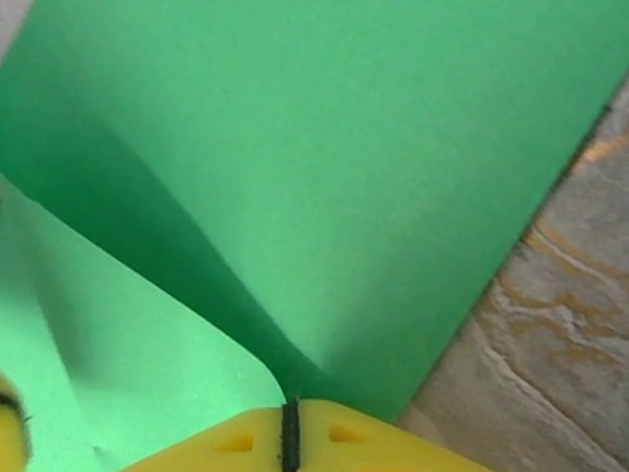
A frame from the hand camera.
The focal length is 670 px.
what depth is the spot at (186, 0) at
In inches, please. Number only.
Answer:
3.9
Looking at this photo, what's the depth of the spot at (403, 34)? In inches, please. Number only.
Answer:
3.2
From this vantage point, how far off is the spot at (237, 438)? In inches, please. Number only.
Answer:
3.2
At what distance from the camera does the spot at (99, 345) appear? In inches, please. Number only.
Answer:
5.2
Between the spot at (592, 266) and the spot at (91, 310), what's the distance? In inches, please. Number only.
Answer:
3.7
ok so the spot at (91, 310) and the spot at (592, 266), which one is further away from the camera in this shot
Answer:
spot at (91, 310)
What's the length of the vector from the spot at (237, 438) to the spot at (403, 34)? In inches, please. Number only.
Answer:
2.1
